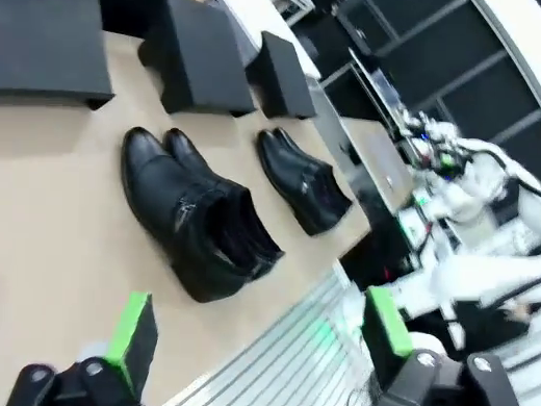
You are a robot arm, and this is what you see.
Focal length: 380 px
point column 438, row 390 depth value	9.5 cm.
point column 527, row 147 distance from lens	386.6 cm.
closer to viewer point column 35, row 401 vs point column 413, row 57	Point column 35, row 401.
